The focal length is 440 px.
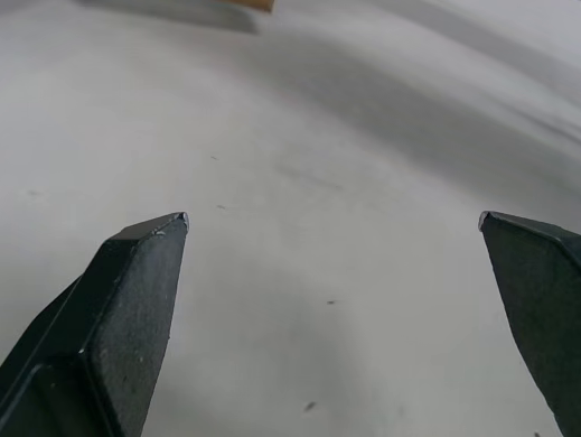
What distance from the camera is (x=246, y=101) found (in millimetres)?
237

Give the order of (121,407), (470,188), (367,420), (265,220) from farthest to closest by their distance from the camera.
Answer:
(470,188), (265,220), (367,420), (121,407)

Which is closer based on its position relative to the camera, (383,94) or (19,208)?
(19,208)

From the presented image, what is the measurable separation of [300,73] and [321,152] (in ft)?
0.248

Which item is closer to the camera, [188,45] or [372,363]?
[372,363]

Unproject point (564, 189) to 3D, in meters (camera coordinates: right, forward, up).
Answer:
(0.166, 0.261, 0.017)

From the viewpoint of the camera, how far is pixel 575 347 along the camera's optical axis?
7.1 cm

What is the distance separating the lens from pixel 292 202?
0.640 ft

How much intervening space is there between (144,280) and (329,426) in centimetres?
8.1

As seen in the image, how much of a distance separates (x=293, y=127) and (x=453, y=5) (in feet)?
1.054

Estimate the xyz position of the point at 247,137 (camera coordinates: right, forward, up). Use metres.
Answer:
(-0.021, 0.217, 0.040)

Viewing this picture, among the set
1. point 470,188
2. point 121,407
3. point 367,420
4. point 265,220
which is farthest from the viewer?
point 470,188

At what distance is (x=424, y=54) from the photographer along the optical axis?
34.0cm

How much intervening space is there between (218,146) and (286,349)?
4.11 inches

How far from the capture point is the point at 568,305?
7.3cm

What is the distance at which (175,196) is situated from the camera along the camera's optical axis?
18.1cm

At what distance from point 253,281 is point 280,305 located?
1.3 cm

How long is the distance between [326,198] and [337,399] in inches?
3.62

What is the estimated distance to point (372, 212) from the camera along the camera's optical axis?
202mm

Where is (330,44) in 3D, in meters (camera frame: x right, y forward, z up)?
(0.029, 0.308, 0.124)

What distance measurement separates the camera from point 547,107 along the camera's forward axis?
0.332 metres

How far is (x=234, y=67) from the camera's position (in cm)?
25.7

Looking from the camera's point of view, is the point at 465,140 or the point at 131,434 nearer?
the point at 131,434
